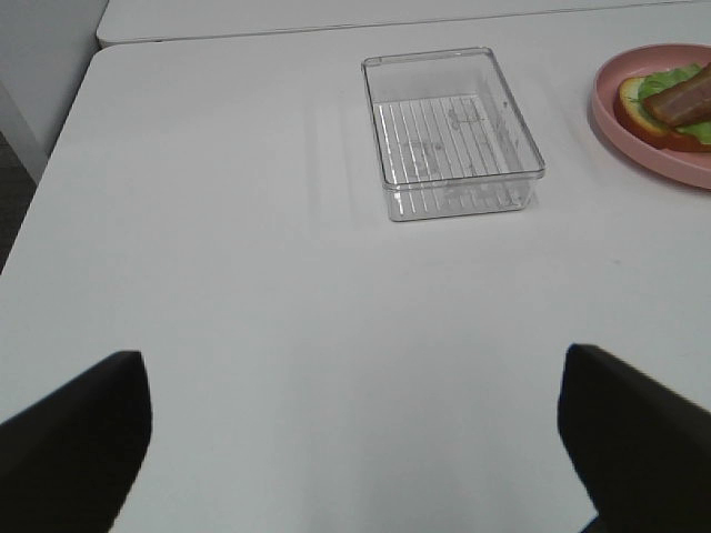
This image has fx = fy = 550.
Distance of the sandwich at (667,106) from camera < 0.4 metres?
no
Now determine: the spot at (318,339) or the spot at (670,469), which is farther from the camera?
The spot at (318,339) is further.
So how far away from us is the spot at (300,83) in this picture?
0.619 metres.
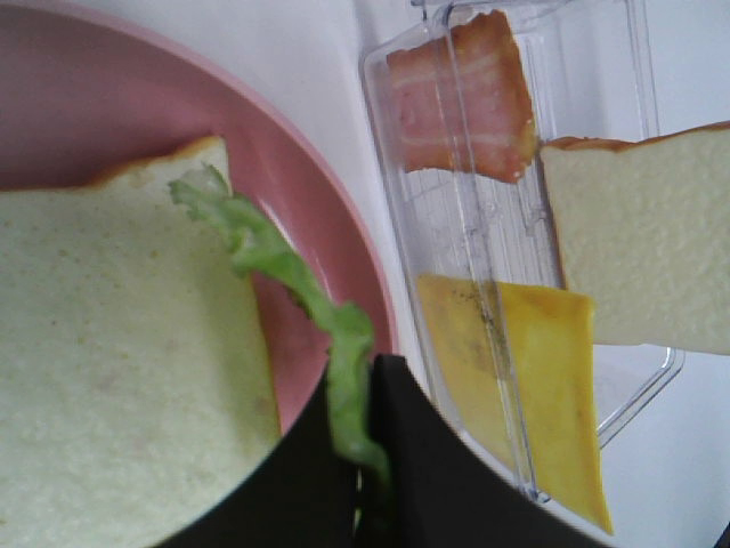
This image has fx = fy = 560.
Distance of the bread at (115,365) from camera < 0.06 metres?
no
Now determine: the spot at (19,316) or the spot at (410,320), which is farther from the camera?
The spot at (410,320) is further.
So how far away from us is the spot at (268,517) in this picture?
0.065 metres.
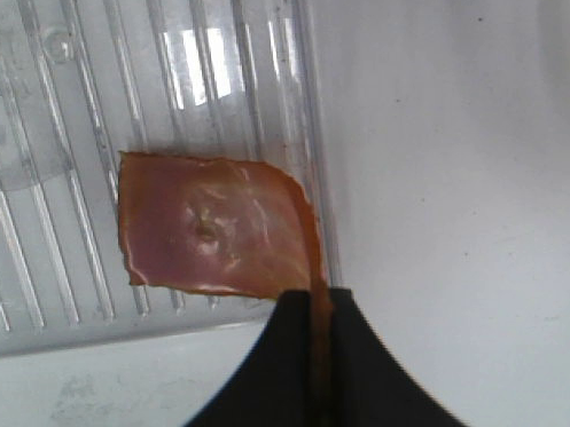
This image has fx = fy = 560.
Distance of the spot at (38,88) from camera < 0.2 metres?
yes
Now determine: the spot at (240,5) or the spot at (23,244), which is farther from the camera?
The spot at (23,244) is further.
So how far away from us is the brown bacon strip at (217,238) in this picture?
0.166 metres.
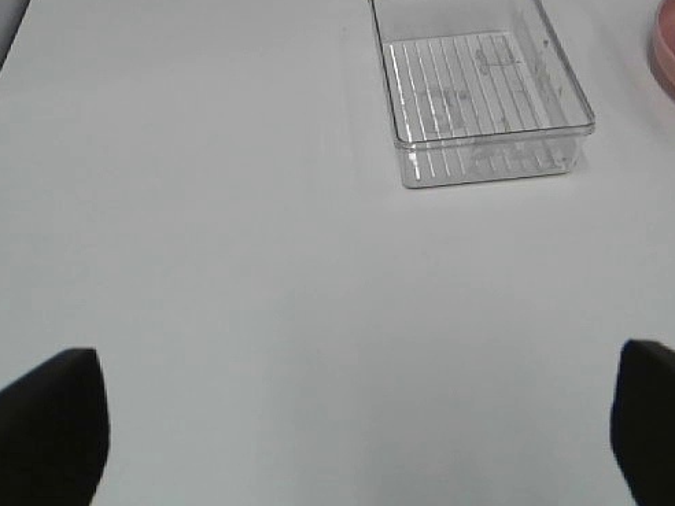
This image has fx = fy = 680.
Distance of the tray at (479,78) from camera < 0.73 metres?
yes
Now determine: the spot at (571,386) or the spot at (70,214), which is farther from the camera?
The spot at (70,214) is further.
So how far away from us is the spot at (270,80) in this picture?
0.557 metres.
